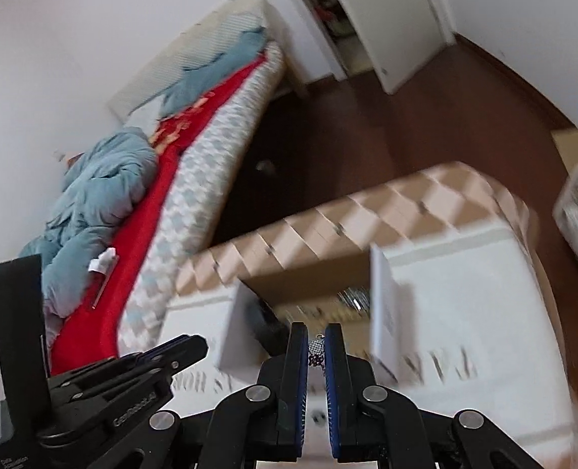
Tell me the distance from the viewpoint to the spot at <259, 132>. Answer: 213.3 cm.
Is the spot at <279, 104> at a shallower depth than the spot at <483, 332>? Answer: Nope.
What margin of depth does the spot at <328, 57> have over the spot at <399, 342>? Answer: 169.3 cm.
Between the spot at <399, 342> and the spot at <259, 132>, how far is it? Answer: 204.7 cm.
